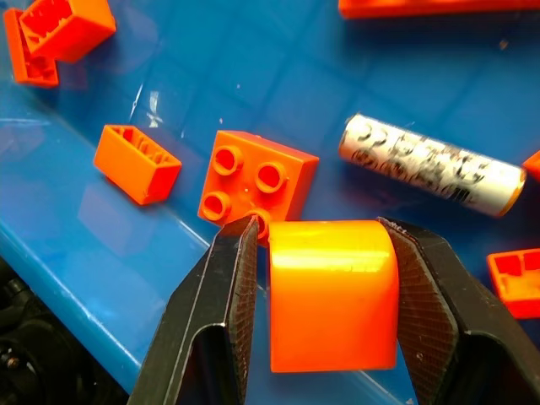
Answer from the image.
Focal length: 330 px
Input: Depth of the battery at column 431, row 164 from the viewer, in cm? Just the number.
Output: 9.5
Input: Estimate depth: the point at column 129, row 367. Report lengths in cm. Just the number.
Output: 8.6
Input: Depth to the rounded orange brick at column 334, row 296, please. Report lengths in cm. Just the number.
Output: 8.2
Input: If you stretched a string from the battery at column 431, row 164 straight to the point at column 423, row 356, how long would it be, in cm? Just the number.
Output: 5.3
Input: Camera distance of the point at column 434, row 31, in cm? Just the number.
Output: 10.0
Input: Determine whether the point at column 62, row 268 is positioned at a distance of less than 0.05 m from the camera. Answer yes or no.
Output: No
